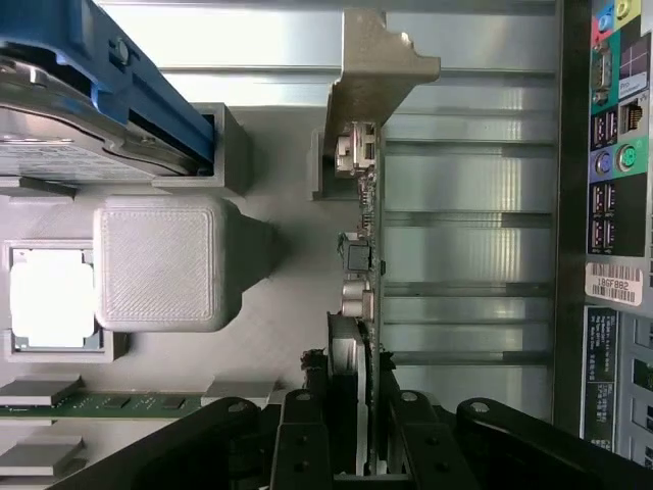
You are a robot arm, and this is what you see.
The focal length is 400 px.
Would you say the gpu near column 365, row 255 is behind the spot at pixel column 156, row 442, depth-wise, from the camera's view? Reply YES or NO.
YES.

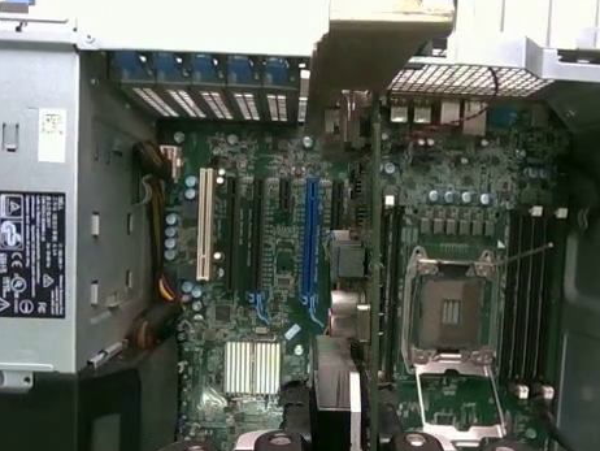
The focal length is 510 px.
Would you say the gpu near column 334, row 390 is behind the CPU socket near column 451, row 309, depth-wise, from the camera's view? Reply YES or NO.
NO.

